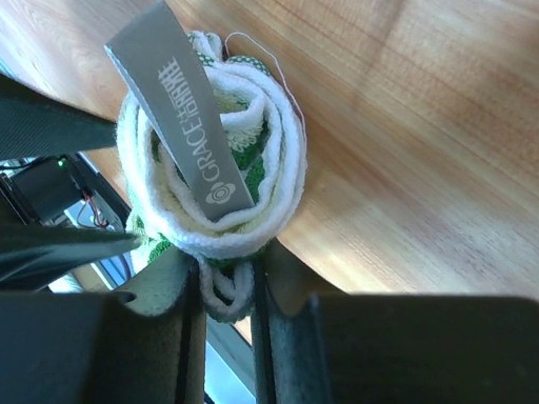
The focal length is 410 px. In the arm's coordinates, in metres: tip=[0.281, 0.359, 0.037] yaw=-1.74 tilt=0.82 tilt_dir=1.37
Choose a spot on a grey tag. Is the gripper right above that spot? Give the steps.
Grey tag: at (152, 55)
Going straight down, the gripper lands at: (274, 186)
Error right in the image ≈ 0.002 m
Error up in the image ≈ 0.081 m
Image right, in the arm's axes = (cos(yaw), sin(yaw)) = (cos(-1.74), sin(-1.74)) = (-0.168, -0.986)
Image up, in the arm's axes = (-sin(yaw), cos(yaw)) = (0.986, -0.168)
Move = error right · image right + error up · image up = 0.002 · (-0.168, -0.986) + 0.081 · (0.986, -0.168) = (0.080, -0.016) m
Goal = tip + move = (0.281, 0.359) + (0.080, -0.016) = (0.361, 0.343) m
Length of the move = √(0.080² + (-0.016)²) = 0.082 m
Lined up (within 0.02 m)? 0.082 ≥ 0.02, so no
